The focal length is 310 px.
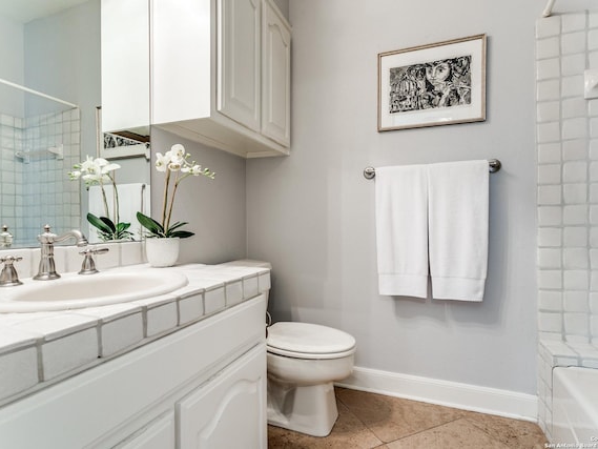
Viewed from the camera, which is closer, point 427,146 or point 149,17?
point 149,17

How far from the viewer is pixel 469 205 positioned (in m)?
1.53

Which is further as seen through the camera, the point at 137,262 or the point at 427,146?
the point at 427,146

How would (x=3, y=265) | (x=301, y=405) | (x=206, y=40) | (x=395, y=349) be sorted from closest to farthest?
1. (x=3, y=265)
2. (x=206, y=40)
3. (x=301, y=405)
4. (x=395, y=349)

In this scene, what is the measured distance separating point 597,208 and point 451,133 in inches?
28.1

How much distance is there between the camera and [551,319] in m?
1.48

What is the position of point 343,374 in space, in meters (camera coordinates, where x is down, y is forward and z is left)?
(0.67, 1.39, -0.20)

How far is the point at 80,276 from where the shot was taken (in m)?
0.95

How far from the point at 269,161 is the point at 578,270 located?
5.52 feet

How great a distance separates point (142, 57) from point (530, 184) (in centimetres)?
184

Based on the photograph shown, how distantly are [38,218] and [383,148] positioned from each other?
155cm

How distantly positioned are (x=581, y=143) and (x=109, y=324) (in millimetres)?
1920

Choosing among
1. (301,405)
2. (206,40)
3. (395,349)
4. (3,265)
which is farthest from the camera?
(395,349)

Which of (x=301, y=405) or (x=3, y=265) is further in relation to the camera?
(x=301, y=405)

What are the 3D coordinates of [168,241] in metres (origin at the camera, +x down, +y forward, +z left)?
(0.07, 1.22, 0.51)

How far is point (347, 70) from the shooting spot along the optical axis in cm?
182

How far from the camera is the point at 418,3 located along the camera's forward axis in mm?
1686

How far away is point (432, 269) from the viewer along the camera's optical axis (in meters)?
1.60

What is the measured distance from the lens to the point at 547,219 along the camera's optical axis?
4.87ft

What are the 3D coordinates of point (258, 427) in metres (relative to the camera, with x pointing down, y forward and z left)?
(0.68, 1.06, 0.14)

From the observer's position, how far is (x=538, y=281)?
59.3 inches

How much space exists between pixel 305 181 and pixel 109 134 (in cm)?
104

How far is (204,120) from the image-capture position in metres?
1.27
